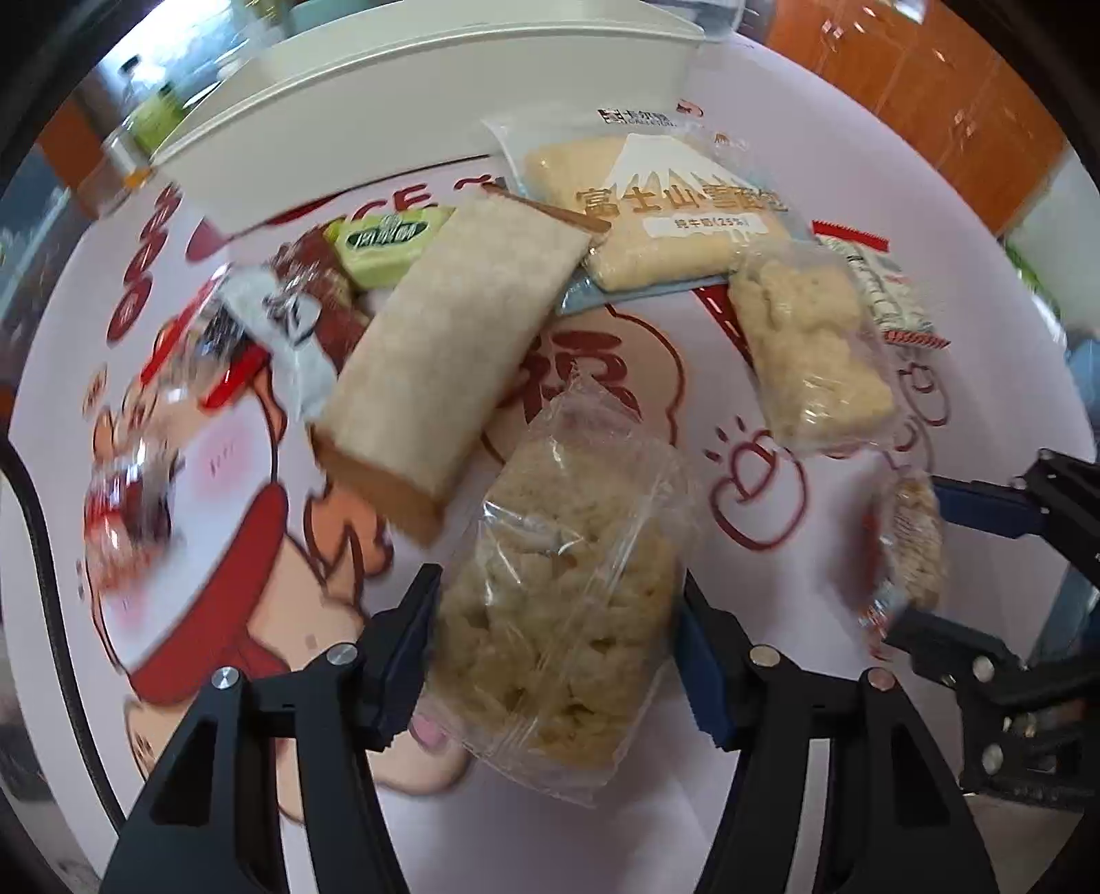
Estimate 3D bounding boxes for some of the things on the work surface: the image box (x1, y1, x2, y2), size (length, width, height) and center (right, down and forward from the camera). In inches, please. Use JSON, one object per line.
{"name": "yellow bread package", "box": [729, 243, 899, 453], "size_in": [3.4, 2.3, 1.3], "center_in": [4.1, -1.6, 5.6]}
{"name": "beige rectangular snack package", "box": [313, 194, 592, 545], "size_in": [4.6, 2.1, 1.3], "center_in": [-1.4, -1.4, 5.4]}

